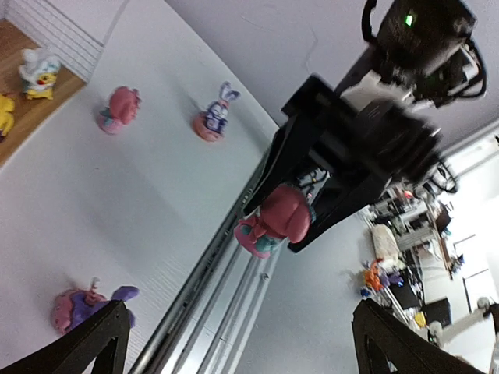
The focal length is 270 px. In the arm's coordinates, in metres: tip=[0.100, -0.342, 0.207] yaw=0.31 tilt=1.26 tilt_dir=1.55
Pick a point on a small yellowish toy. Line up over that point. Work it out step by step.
Small yellowish toy: pixel (39, 72)
Spot straight below the gripper: (97, 329)
Offset right in the image ≈ -0.166 m
Offset up in the image ≈ 0.201 m
Image right, in the arm's axes = (cos(yaw), sin(yaw)) = (cos(0.31), sin(0.31)) = (0.952, 0.305)
Image up, in the arm's axes = (-sin(yaw), cos(yaw)) = (-0.305, 0.952)
Move = offset right × image right + offset up × image up = -0.166 × (0.952, 0.305) + 0.201 × (-0.305, 0.952) = (-0.219, 0.141) m
Target = tip + move = (0.100, -0.342) + (-0.219, 0.141) = (-0.119, -0.201) m
Length of the move = √((-0.219)² + 0.141²) = 0.260 m
Lined up already (within 0.02 m)? 0.260 ≥ 0.02, so no
